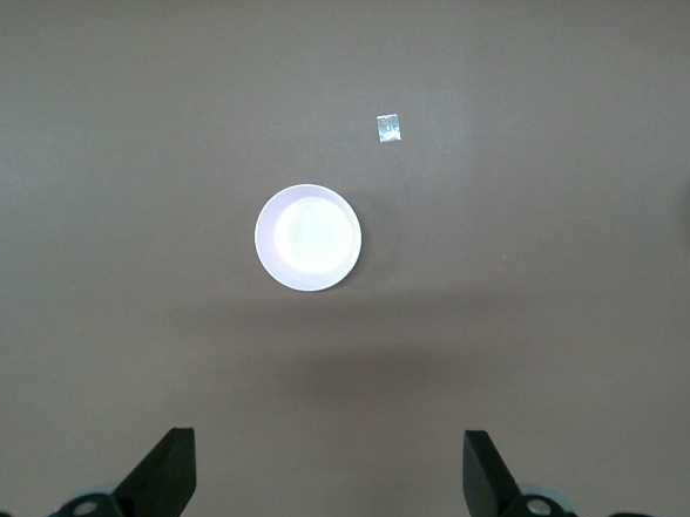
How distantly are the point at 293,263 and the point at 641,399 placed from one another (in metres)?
0.462

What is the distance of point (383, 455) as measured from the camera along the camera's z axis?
1.904 ft

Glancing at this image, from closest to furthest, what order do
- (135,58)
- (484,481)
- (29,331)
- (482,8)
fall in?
(484,481) < (482,8) < (135,58) < (29,331)

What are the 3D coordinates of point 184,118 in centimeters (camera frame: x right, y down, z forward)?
(-18.9, -16.5, 54.5)

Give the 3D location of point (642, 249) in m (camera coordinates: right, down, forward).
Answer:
(0.353, -0.011, 0.524)

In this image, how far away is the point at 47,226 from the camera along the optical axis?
0.574m

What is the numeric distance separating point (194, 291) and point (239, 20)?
32.4 cm

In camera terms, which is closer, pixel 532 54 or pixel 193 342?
pixel 532 54

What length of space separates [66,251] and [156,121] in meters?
0.201

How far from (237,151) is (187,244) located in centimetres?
12.9

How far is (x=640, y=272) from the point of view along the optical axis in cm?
52.8

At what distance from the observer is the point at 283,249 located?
55.0 cm

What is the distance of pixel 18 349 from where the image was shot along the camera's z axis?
598 mm

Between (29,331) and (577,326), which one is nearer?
(577,326)

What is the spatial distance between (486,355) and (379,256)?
18.1cm

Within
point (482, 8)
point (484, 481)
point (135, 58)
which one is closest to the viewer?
point (484, 481)

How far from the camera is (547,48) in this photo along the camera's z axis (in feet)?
1.656

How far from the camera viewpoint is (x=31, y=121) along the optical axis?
559 millimetres

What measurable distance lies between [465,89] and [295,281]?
0.298 metres

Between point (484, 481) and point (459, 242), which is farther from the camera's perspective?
point (459, 242)

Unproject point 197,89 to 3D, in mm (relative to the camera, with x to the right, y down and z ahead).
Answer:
(-172, -198, 540)

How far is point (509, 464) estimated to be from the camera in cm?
56.9

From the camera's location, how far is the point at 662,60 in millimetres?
497
